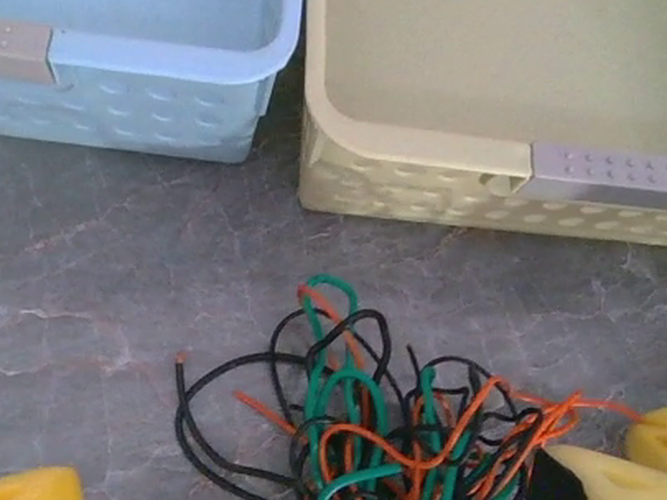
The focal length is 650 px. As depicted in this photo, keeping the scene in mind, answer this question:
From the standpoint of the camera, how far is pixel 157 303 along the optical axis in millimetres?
234

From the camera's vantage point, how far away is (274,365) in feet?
0.768

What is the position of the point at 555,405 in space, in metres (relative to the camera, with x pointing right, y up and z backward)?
(0.083, -0.058, -0.247)

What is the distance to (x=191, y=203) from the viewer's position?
0.815ft

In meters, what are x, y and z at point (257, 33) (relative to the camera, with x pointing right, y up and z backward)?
(-0.032, 0.092, -0.272)

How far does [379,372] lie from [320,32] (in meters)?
0.121

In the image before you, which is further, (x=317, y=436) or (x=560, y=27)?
(x=560, y=27)

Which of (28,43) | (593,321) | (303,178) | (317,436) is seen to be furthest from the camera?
(593,321)

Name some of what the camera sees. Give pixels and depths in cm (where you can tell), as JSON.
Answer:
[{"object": "blue basket", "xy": [155, 51], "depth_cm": 16.9}, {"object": "green basket", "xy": [437, 166]}, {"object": "cables", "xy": [387, 462]}]

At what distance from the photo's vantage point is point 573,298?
268 mm

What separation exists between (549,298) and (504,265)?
2.2cm

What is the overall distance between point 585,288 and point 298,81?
0.146 m

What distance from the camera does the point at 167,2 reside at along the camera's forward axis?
270 mm

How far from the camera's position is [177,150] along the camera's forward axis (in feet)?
0.788

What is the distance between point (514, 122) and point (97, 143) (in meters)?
0.175

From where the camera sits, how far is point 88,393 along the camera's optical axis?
0.720 feet

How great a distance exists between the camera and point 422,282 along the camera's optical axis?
0.844ft

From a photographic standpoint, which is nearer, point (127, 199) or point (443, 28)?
point (127, 199)
